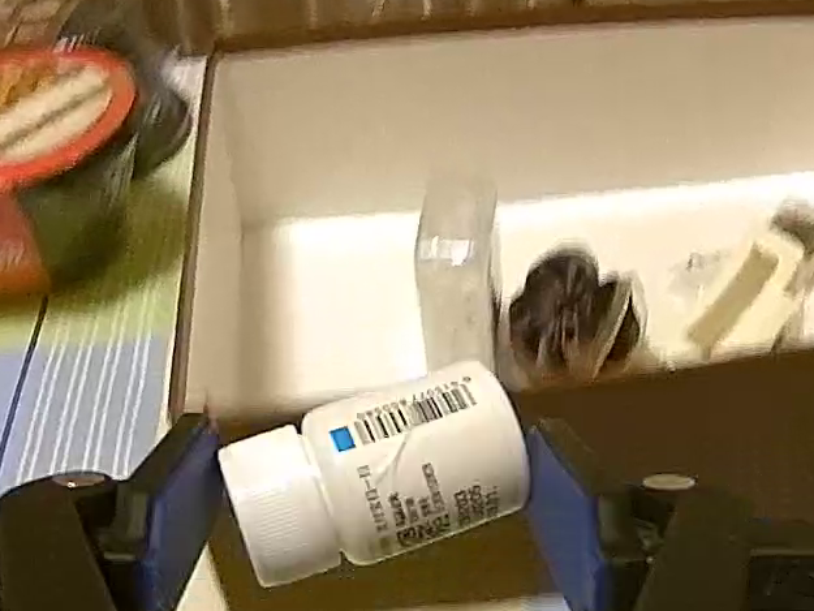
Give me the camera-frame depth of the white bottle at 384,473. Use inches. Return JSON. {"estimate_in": 6}
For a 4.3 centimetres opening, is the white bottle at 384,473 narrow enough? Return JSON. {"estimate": true}
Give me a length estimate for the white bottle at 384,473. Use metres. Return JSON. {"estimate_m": 0.04}
